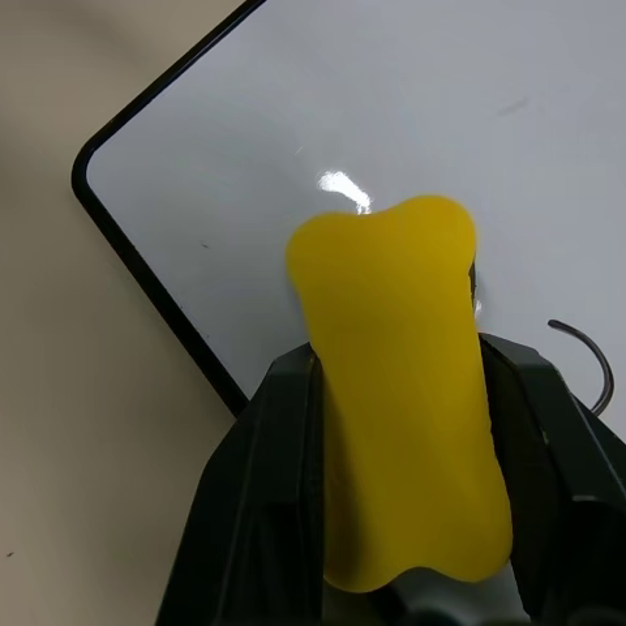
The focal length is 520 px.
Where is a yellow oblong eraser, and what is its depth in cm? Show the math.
Pixel: (415, 492)
Edge pixels: (377, 212), (420, 565)
Size in the image = √((420 − 377)² + (565 − 212)²) = 356 px
Actual size ≈ 6.0 cm
Distance from the camera = focal length × actual size ÷ size in the image = 520 × 6.0 ÷ 356 = 8.8 cm
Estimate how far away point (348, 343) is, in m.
0.087
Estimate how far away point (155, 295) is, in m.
0.115
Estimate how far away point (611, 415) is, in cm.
9.7
